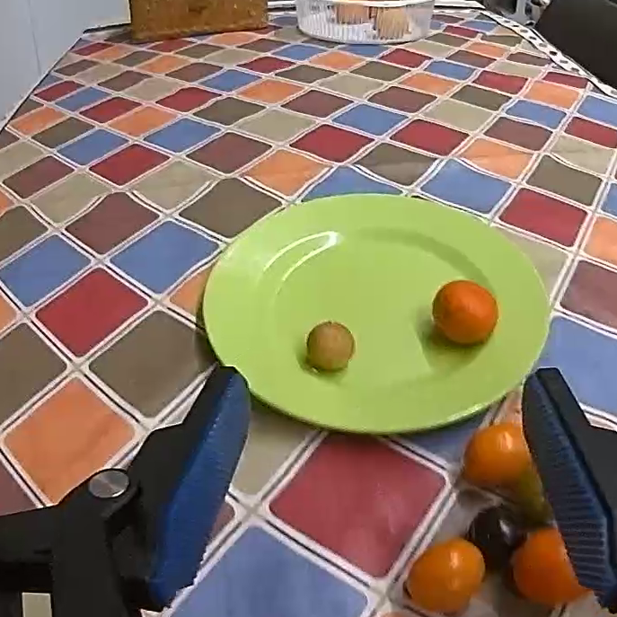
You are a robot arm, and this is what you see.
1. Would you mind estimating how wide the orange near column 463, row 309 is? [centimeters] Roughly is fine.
roughly 4 centimeters
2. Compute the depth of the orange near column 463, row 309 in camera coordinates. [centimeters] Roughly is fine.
It's about 32 centimeters away.
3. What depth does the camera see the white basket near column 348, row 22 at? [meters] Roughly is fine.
It's about 0.85 meters away.
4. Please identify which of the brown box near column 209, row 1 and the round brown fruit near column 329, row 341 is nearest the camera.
The round brown fruit, I think.
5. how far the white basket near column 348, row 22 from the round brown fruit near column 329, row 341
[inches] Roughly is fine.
The distance is about 27 inches.
